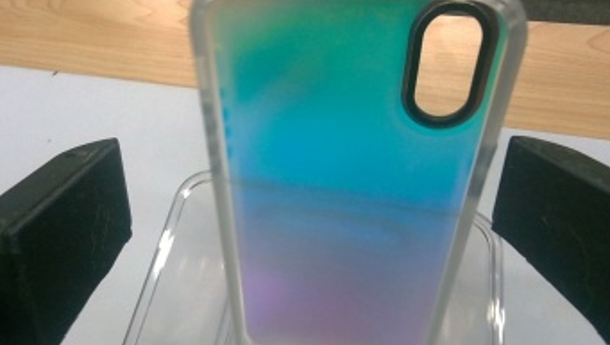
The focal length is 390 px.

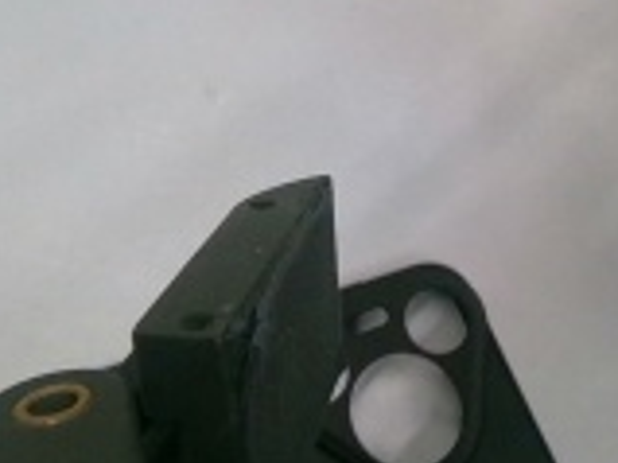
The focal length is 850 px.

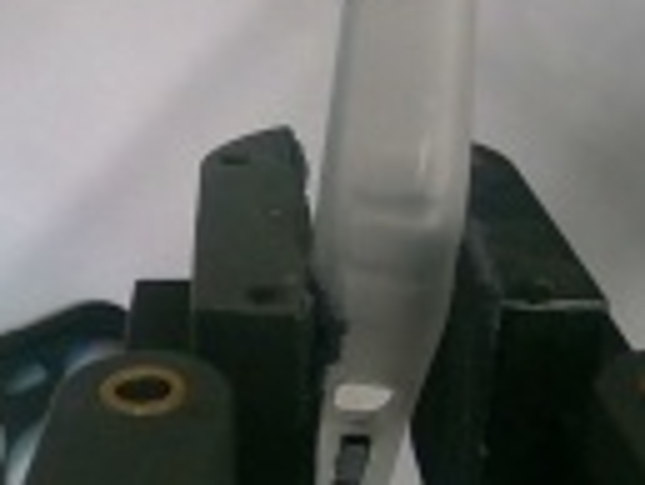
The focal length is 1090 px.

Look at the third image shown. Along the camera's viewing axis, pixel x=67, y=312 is 242mm out.
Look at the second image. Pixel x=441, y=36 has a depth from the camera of 276mm.
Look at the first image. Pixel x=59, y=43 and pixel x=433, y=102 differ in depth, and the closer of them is pixel x=433, y=102.
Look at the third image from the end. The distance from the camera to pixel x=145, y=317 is 182mm.
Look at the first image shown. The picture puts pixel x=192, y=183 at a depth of 211mm.
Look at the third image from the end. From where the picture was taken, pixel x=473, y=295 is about 175mm away.
